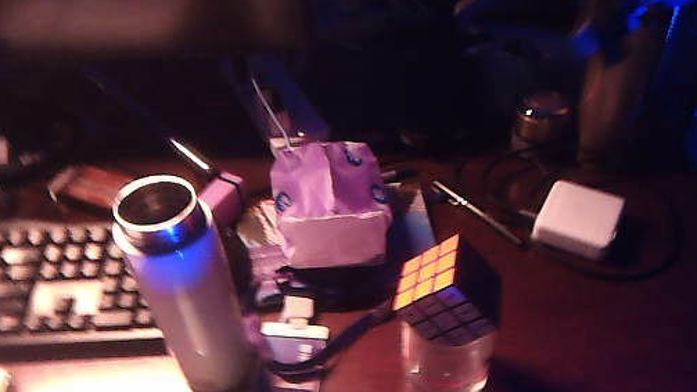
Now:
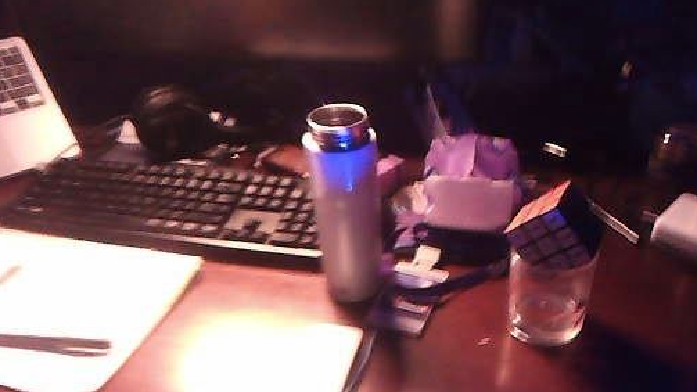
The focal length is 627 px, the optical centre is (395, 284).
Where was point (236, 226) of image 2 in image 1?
[44, 310]
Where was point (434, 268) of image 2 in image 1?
[309, 324]
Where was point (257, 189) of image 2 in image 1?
[60, 251]
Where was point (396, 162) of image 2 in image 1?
[235, 185]
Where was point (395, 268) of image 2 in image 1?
[264, 330]
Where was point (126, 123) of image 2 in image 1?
out of view
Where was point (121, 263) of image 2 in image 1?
out of view
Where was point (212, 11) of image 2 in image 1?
out of view
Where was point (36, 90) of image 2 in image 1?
out of view
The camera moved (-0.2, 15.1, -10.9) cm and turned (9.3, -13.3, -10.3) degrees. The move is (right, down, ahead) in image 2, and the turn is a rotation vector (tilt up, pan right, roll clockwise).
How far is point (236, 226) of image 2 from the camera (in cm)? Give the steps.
Match in image 1: (44, 310)
Lens distortion: small
Corrected for the turn = (44, 310) rotated by (-9.3, 13.3, 10.3) degrees = (205, 360)
Disparity in y = 360 − 226 = 134 px
Pixels from centre = 360 − 284 = 76 px
Depth = (focal length × move down − pixels from centre × move ahead) ÷ disparity = (627 × 15.1 − 76 × (-10.9)) ÷ 134 = (9467.7 − (-828.4)) ÷ 134 = 10296.1 ÷ 134 = 76.8 cm
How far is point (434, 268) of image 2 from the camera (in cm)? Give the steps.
Match in image 1: (309, 324)
Lens distortion: small
Corrected for the turn = (309, 324) rotated by (-9.3, 13.3, 10.3) degrees = (439, 424)
Disparity in y = 424 − 268 = 156 px
Pixels from centre = 424 − 284 = 140 px
Depth = (focal length × move down − pixels from centre × move ahead) ÷ disparity = (627 × 15.1 − 140 × (-10.9)) ÷ 156 = (9467.7 − (-1526)) ÷ 156 = 10993.7 ÷ 156 = 70.5 cm
